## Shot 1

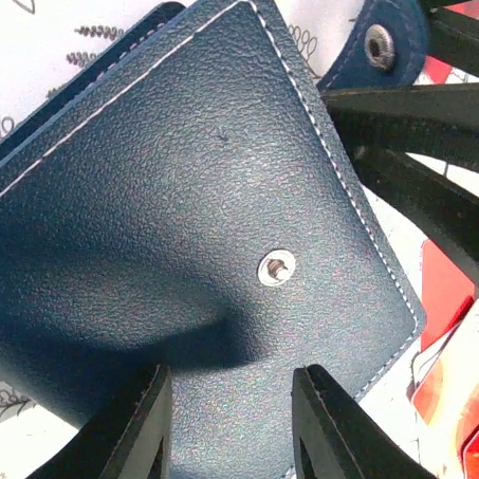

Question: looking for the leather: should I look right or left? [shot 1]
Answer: right

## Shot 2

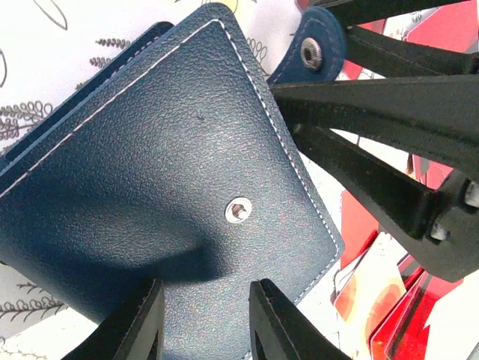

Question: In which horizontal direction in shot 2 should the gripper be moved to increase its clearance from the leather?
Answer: left

